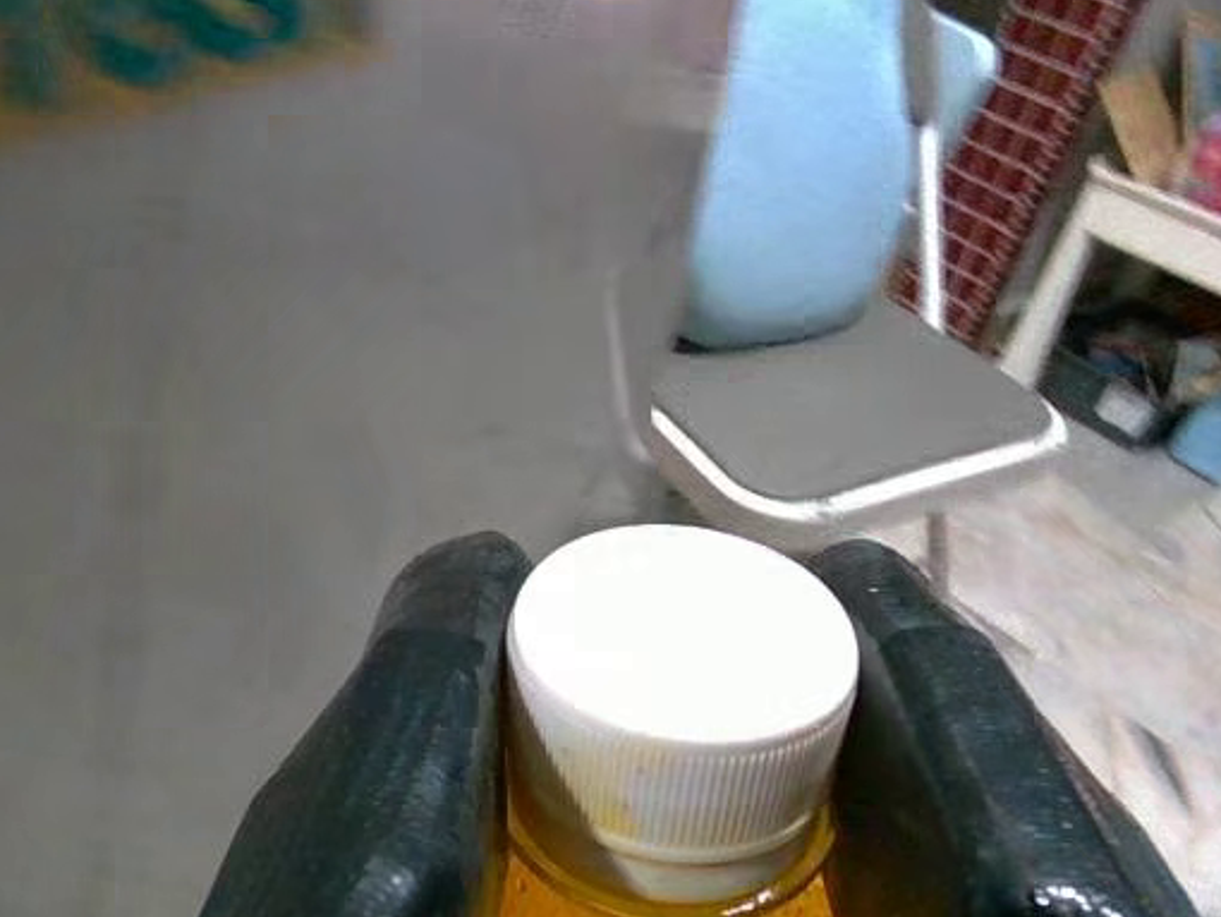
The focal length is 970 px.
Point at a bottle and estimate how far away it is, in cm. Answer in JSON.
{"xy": [647, 733], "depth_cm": 6.8}
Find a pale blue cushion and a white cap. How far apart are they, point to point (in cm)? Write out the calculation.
Pale blue cushion: pixel (805, 183), depth: about 87.6 cm
White cap: pixel (683, 662), depth: about 7.4 cm
Offset in the image plane: about 38.2 cm
Depth offset = 87.6 - 7.4 = 80.2 cm
Straight-line distance = sqrt(offset in the image plane^2 + depth offset^2) = sqrt(38.2^2 + 80.2^2) = 88.8 cm
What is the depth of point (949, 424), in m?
0.880
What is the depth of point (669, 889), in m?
0.074
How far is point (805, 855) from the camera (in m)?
0.079
